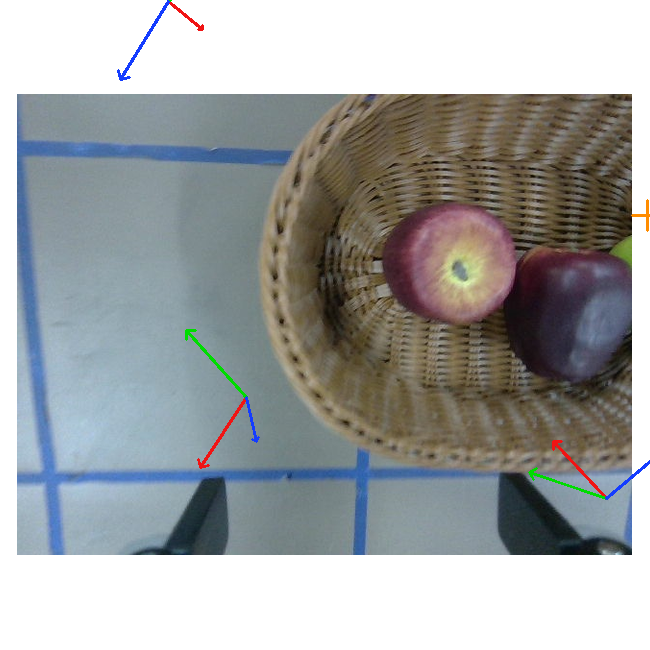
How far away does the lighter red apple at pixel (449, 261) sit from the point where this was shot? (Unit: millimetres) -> 252 millimetres
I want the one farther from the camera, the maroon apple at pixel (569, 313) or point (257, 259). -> point (257, 259)
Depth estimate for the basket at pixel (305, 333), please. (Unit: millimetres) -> 274 millimetres
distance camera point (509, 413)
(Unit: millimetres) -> 318 millimetres
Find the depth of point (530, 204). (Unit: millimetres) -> 320 millimetres
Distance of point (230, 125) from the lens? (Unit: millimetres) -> 297 millimetres
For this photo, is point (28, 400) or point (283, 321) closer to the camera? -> point (283, 321)
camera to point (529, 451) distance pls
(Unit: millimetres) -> 285 millimetres
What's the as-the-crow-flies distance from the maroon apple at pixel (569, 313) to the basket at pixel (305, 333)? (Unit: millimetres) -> 157 millimetres
